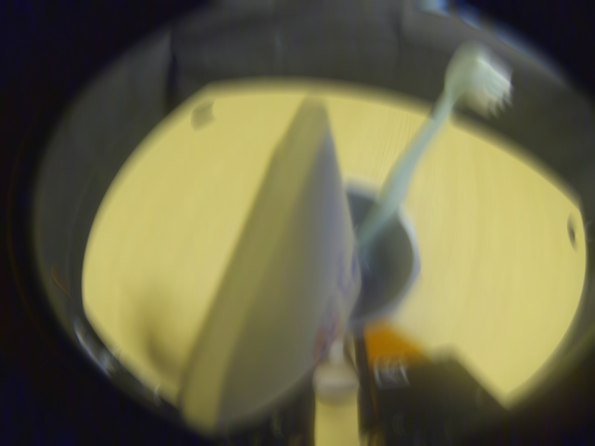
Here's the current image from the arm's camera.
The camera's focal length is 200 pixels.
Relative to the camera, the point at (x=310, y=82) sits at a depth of 37.5 cm.
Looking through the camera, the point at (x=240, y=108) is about 31.7 cm away.
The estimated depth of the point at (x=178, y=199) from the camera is 25.6 cm.
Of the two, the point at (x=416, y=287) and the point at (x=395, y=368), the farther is the point at (x=416, y=287).
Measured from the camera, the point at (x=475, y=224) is 16.9 cm away.
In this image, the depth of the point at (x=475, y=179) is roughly 18.8 cm.
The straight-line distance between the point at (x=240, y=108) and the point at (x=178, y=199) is 22.8 cm.
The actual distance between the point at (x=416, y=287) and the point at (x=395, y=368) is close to 13.4 cm.
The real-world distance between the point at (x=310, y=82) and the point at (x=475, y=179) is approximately 43.9 cm.
